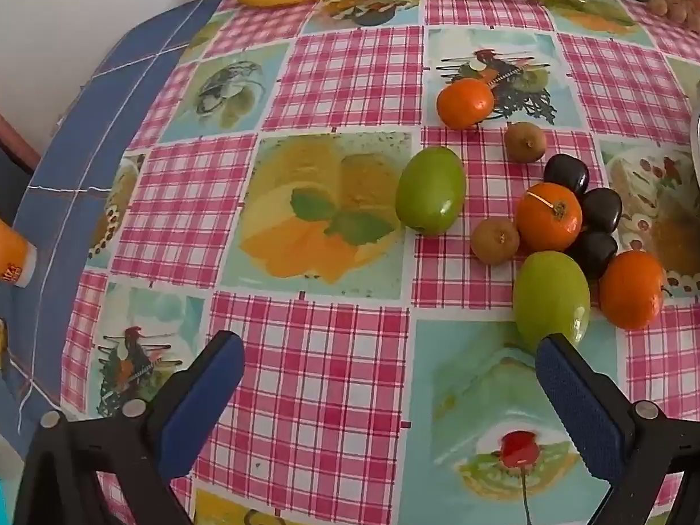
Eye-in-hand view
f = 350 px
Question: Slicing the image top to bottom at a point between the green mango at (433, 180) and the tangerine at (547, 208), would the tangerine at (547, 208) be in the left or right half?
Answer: right

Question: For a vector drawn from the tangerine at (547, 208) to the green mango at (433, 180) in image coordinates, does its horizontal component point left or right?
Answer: left

